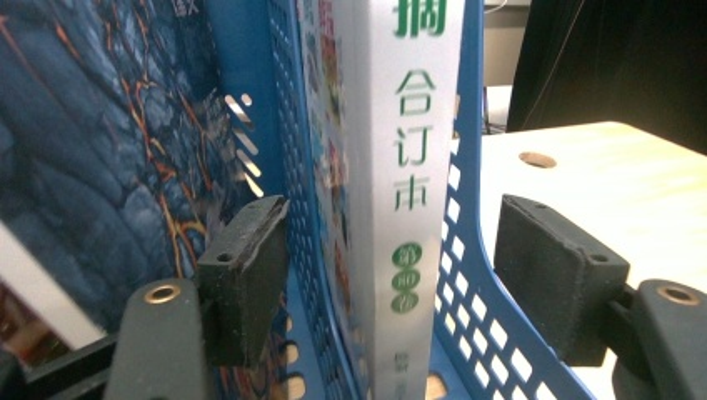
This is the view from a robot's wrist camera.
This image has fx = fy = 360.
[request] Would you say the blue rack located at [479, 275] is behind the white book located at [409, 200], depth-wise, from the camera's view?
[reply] yep
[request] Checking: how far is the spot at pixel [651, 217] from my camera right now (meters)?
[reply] The camera is 0.383 meters from the spot at pixel [651, 217].
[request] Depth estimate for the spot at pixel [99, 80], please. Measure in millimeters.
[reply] I'd estimate 100 millimeters.
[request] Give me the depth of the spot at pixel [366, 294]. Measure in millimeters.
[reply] The spot at pixel [366, 294] sits about 74 millimeters away.
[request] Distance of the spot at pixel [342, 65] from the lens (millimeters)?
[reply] I'd say 75 millimeters.
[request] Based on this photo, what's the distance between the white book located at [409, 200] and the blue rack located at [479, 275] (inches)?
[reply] Best guess: 5.3 inches.
